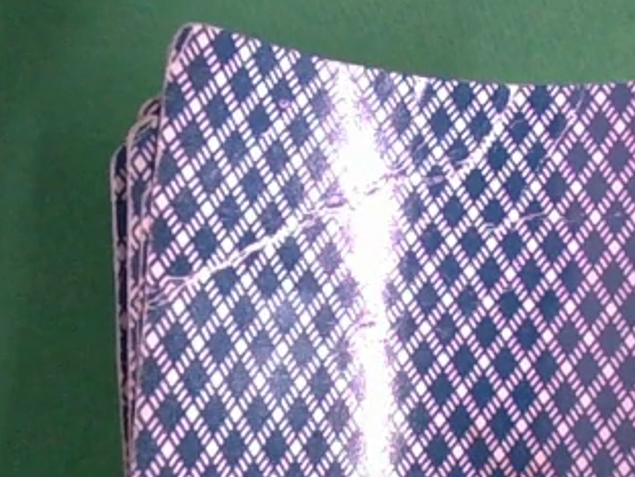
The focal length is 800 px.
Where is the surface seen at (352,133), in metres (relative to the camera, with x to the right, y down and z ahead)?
(0.004, -0.010, 0.079)

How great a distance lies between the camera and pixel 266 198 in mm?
76

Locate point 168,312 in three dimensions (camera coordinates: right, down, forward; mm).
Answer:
(-13, 7, 72)

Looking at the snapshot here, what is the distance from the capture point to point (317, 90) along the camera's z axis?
79mm

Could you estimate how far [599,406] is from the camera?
7.1cm

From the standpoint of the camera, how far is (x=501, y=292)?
0.245 feet

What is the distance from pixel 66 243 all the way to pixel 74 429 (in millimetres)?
27

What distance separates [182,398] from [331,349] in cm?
1.4

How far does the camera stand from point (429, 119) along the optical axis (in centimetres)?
8.0

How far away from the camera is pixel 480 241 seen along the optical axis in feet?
0.250

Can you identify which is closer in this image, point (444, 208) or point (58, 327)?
point (444, 208)

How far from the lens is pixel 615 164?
75 mm

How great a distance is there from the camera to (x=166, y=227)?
73 millimetres

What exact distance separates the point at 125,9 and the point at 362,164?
60 millimetres

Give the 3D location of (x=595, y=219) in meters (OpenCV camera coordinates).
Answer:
(0.027, -0.002, 0.074)

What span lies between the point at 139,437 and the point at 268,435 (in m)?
0.011

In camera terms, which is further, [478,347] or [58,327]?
[58,327]

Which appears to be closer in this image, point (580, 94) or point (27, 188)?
point (580, 94)

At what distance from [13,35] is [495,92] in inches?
2.97

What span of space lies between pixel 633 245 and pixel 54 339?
84 mm

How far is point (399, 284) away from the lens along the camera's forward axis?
0.076 metres
